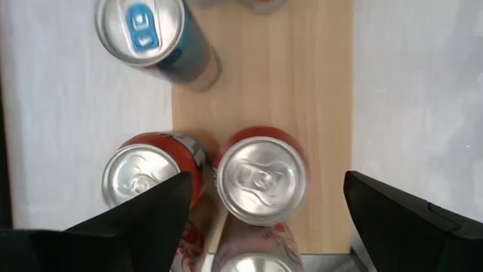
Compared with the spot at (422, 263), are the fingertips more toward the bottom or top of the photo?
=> The fingertips are closer to the top edge than the spot at (422, 263).
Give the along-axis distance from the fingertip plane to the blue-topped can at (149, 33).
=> 4.6 cm from the fingertips.
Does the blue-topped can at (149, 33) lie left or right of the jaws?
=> Left for the blue-topped can at (149, 33).
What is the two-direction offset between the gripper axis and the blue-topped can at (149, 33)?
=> Move 6.1 cm to the left and 6.4 cm up.
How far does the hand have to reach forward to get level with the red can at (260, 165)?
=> 3.5 cm along the approach axis.
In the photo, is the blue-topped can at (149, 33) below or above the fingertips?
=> In the photo, the blue-topped can at (149, 33) is above the fingertips.
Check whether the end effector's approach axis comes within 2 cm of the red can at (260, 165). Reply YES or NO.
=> YES.
